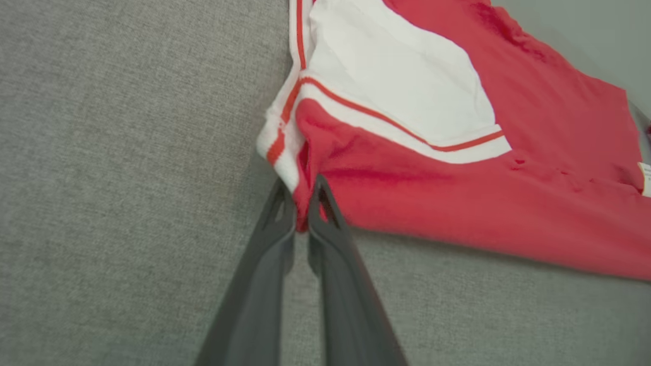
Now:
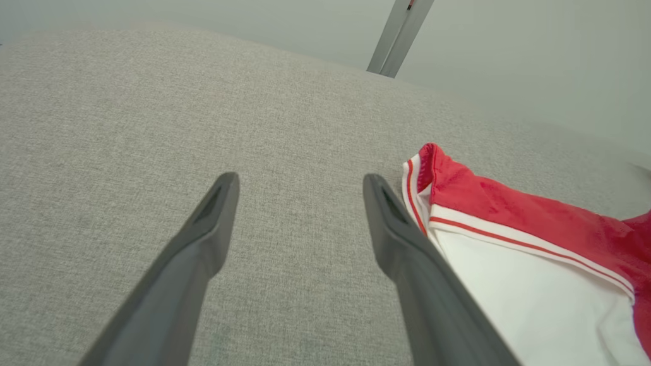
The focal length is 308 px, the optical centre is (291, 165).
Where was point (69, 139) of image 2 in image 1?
out of view
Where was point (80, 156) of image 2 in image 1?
out of view
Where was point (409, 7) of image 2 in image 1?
out of view
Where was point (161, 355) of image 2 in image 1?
on the gripper
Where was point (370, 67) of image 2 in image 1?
out of view
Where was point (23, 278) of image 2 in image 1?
out of view
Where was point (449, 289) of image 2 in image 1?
on the gripper
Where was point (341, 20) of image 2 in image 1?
out of view
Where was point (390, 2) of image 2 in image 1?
out of view
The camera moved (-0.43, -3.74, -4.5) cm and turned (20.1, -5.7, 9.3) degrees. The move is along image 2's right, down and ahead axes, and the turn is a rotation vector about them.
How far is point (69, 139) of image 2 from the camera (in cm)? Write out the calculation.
Match in image 1: out of view, so can't triangulate
Depth by eye ≈ 22.6 cm
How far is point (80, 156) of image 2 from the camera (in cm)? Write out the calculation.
Match in image 1: out of view, so can't triangulate
Depth by eye ≈ 21.7 cm
